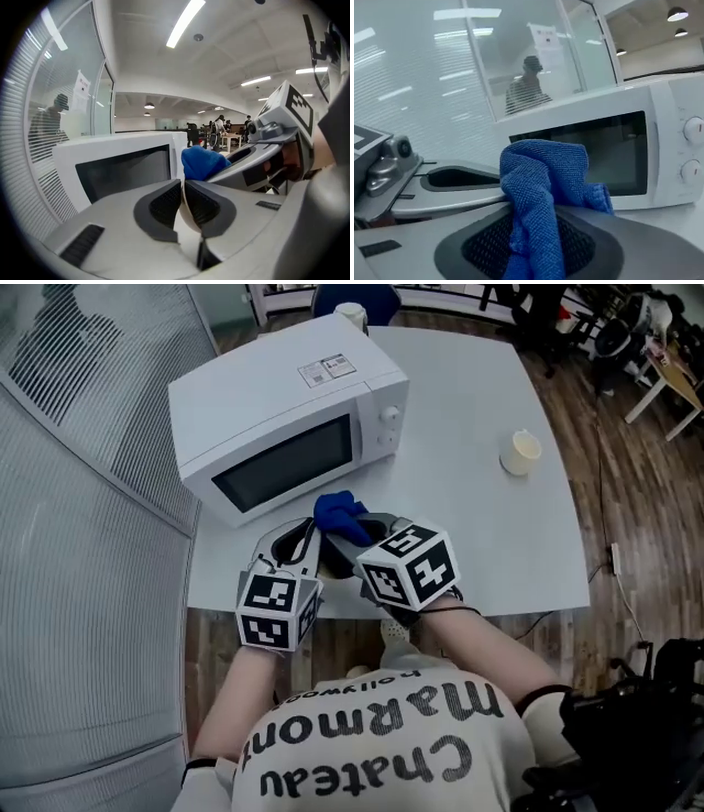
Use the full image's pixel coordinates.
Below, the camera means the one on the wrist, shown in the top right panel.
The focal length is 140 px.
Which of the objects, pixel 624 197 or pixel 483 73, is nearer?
pixel 624 197

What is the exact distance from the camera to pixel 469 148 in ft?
2.849

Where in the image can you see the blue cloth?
(542, 203)

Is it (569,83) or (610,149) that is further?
(569,83)

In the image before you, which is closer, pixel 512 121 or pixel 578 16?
pixel 512 121

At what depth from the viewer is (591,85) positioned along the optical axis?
4.872ft

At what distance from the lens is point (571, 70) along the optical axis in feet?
4.301

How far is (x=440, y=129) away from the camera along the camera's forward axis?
769 millimetres

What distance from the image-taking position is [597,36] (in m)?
1.590

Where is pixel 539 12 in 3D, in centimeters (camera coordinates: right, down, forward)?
(9.2, -121.7, 104.9)

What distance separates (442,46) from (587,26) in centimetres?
178.7

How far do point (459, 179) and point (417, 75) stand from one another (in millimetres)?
890

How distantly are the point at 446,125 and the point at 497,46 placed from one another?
67.0 cm

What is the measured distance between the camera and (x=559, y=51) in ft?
3.951

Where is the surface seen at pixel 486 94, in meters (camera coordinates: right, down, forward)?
(-0.288, -0.301, 0.897)

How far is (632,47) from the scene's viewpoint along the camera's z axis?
2.664m

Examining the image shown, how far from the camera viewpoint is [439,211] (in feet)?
0.263

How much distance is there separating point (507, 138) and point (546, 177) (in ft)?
0.765
